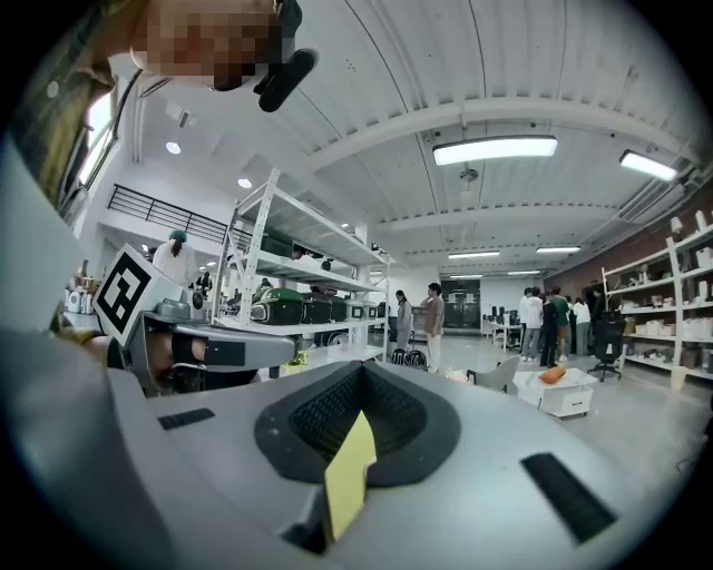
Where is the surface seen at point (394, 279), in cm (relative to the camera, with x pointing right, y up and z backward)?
(128.8, 0.6, -618.5)

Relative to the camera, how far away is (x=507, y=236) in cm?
319.6

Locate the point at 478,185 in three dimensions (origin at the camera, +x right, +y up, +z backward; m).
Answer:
(1.713, 1.378, -1.955)

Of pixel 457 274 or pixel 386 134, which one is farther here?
pixel 457 274

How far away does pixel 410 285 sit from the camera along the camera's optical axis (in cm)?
591.5

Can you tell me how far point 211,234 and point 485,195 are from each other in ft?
26.451

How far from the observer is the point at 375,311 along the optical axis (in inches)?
96.66

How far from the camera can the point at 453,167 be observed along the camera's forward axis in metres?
1.756

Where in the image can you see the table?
[568, 393]

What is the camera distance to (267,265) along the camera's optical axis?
3.476ft

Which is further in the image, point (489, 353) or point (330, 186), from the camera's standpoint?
point (489, 353)

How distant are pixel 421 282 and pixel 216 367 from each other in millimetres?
6120

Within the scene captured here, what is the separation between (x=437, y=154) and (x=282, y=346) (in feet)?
5.963

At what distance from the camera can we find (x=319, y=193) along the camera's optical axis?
86.05 inches

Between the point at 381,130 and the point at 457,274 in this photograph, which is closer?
the point at 381,130

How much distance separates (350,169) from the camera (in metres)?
2.036

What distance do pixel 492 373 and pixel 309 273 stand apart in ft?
5.679

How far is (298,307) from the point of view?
3.821 feet
